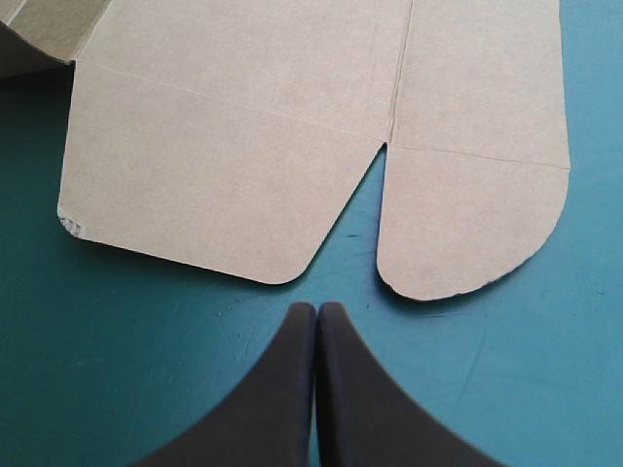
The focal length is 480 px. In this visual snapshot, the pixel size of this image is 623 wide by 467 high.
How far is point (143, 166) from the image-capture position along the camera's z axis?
27.1 cm

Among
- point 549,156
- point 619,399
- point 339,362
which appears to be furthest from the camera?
point 549,156

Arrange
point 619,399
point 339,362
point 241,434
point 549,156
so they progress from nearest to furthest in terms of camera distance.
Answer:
1. point 241,434
2. point 339,362
3. point 619,399
4. point 549,156

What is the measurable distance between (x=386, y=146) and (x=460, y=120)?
4.8cm

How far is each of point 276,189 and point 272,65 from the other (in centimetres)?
9.6

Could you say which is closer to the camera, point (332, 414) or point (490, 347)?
point (332, 414)

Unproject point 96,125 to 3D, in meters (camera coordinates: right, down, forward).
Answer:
(-0.126, -0.051, 0.285)

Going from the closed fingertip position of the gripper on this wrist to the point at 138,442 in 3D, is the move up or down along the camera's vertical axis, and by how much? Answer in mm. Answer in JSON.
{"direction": "down", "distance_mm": 65}

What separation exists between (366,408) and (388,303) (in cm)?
15.9

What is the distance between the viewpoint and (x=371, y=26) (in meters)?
0.326

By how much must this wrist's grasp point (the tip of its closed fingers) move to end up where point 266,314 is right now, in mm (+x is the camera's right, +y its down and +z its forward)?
(-22, 17, 107)

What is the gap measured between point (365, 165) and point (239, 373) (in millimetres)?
127

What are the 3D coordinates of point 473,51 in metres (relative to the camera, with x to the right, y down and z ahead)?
(0.104, -0.103, 0.311)

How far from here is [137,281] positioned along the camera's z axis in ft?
0.786

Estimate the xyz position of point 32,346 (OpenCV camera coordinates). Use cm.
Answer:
(-12.8, 6.3, 22.4)

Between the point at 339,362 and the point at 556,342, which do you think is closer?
the point at 339,362

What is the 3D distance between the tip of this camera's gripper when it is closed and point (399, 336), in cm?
11.1

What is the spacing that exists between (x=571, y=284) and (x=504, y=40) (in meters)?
0.167

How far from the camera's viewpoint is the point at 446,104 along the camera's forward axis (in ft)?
0.953

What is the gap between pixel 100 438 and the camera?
205 mm

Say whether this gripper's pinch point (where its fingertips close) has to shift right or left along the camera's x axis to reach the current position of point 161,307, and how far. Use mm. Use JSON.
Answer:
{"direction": "left", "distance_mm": 73}

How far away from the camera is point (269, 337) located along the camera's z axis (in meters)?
0.224

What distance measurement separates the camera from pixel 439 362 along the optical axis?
0.710 feet

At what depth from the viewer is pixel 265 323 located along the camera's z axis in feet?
0.746

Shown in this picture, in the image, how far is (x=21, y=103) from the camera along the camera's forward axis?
11.71 inches

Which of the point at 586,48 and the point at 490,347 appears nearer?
the point at 490,347

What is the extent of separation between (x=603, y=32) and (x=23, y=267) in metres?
0.370
